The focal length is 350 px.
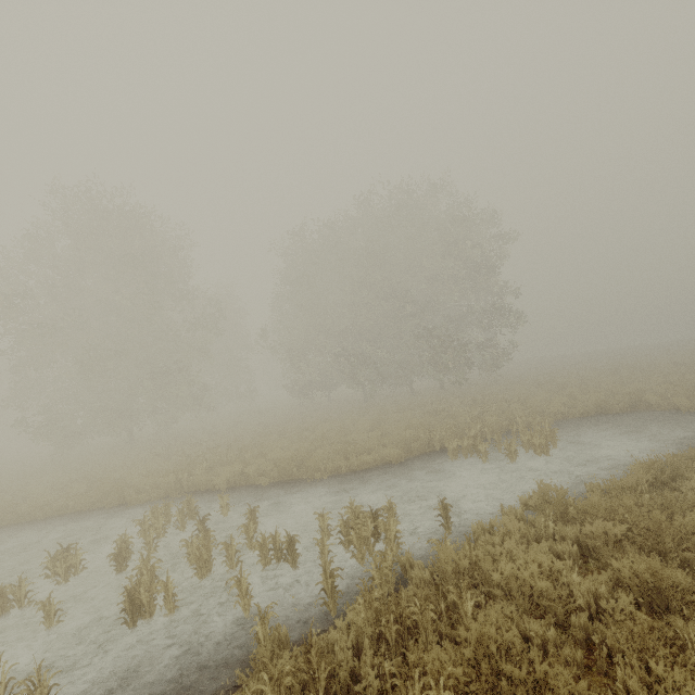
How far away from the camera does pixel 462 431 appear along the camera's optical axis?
14664mm

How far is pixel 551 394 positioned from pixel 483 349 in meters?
7.33

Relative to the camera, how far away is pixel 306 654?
3998 mm

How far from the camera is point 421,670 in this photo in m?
3.61

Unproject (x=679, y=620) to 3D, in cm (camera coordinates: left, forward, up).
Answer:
(-363, 380, -299)

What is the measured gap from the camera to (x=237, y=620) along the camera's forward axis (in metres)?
5.71

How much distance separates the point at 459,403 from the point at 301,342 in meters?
14.8

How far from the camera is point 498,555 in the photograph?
541 centimetres

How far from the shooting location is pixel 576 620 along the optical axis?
167 inches

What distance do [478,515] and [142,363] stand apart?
80.3ft

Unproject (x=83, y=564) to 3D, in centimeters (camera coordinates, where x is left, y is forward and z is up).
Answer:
(675, 887, -553)

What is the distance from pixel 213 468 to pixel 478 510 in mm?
11468

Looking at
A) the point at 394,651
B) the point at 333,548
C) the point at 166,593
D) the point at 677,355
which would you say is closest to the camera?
the point at 394,651

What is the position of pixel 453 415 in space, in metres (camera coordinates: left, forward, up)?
(-5.11, 16.77, -3.27)

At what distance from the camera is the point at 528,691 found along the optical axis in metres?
3.37

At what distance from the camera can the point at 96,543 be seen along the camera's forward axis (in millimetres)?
9977

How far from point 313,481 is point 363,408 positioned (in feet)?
44.0

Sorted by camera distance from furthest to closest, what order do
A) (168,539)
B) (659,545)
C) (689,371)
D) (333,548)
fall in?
1. (689,371)
2. (168,539)
3. (333,548)
4. (659,545)

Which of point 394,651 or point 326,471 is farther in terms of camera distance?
point 326,471

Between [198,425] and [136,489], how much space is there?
20.7 metres

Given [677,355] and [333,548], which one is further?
[677,355]

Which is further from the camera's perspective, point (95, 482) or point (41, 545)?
point (95, 482)

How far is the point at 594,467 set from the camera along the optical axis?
31.3 feet
